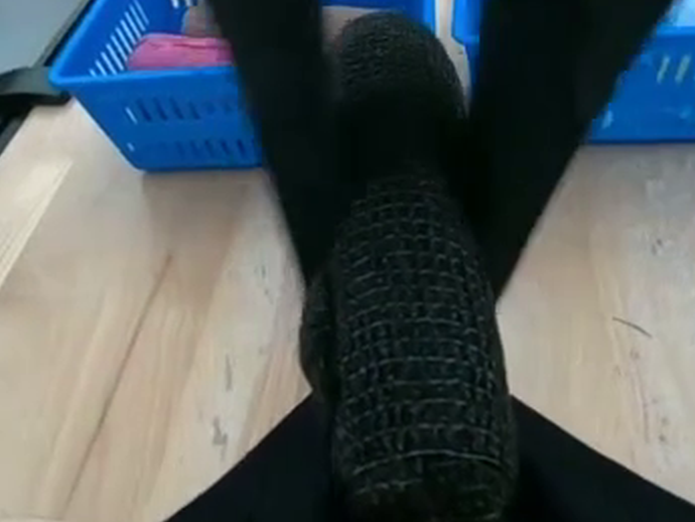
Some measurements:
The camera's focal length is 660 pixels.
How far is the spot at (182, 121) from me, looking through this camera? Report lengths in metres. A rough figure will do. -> Around 0.27 metres.
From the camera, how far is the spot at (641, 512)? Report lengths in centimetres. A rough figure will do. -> Around 6 centimetres.
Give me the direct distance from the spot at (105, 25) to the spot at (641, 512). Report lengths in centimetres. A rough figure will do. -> Around 30 centimetres.
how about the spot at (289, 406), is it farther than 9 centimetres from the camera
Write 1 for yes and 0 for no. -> 1
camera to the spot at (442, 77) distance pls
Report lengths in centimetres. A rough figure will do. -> Around 11 centimetres.
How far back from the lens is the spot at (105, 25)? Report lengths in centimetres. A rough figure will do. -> Around 29 centimetres.
